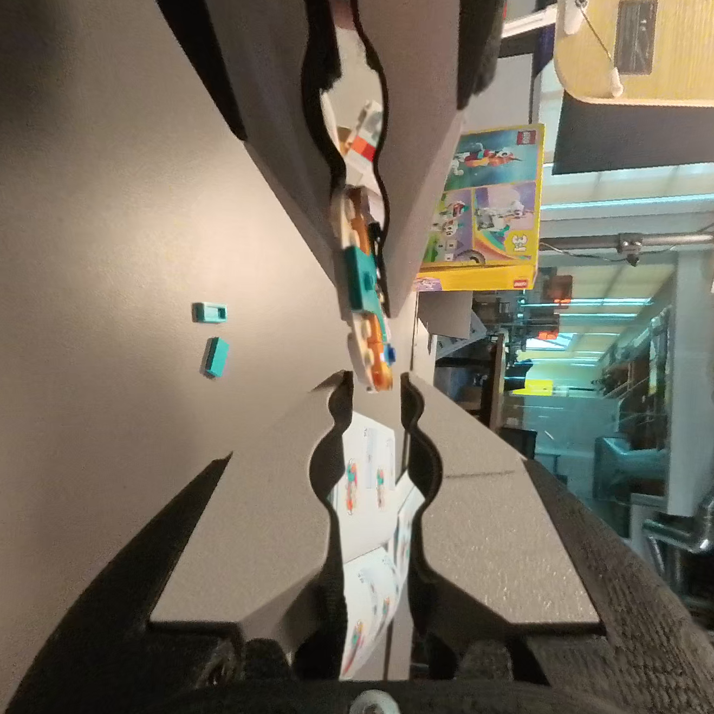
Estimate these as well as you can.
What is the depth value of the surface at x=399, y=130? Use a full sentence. From the lens, the surface at x=399, y=130 is about 12.7 centimetres away.
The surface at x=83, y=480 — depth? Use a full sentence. The photo places the surface at x=83, y=480 at a depth of 13.8 centimetres.
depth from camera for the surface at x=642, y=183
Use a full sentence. The surface at x=642, y=183 is at a depth of 461.8 centimetres.
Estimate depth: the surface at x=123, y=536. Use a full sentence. The estimated depth of the surface at x=123, y=536 from the camera is 15.1 centimetres.
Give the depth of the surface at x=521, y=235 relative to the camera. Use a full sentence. The z-distance from the camera to the surface at x=521, y=235 is 48.1 centimetres.
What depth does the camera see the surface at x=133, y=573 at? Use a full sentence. The distance between the lens and the surface at x=133, y=573 is 6.9 centimetres.
